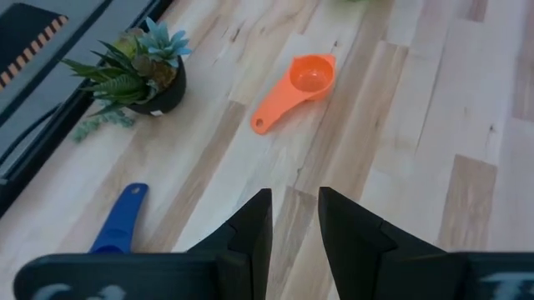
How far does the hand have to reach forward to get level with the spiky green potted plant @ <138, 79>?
21.5 cm
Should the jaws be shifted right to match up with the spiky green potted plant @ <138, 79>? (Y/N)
N
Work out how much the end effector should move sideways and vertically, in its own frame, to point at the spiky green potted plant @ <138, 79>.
15.9 cm to the left and 3.0 cm up
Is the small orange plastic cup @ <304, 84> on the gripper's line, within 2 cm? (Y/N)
N
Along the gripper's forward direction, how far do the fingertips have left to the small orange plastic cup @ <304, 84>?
28.7 cm
